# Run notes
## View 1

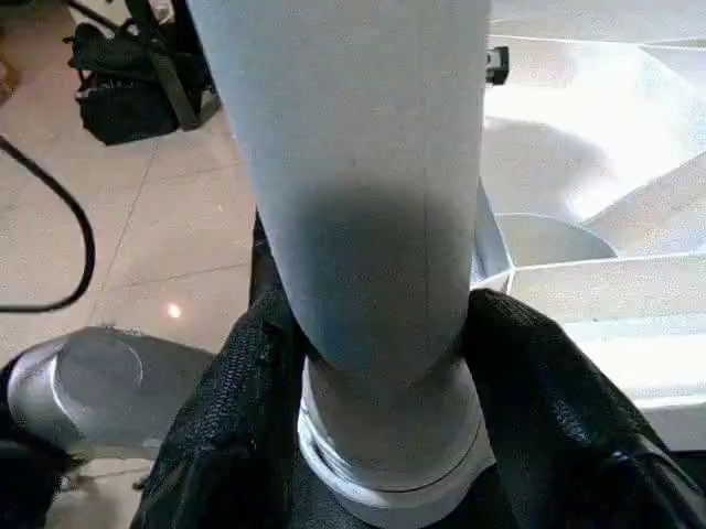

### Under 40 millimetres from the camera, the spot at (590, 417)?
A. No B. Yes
A. No

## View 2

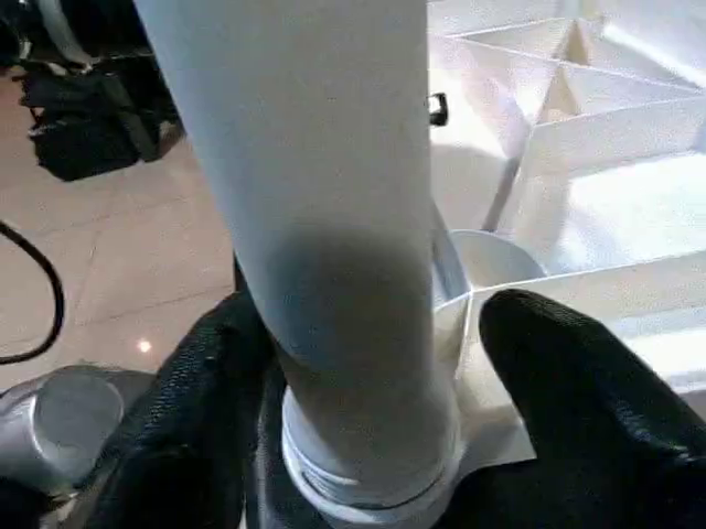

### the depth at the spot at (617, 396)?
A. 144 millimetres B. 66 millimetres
B. 66 millimetres

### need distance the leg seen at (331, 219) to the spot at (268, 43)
25 millimetres

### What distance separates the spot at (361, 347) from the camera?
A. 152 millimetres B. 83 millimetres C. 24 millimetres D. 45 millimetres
B. 83 millimetres

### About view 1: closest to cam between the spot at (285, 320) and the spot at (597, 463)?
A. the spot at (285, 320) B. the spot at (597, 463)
B. the spot at (597, 463)

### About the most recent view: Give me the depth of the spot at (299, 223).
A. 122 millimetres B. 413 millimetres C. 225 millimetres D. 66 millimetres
D. 66 millimetres

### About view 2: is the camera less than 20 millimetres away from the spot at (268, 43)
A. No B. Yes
A. No

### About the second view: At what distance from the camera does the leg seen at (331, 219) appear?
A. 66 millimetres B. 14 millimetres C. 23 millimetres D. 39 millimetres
A. 66 millimetres

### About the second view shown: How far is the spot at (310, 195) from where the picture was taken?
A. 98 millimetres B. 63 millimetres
B. 63 millimetres

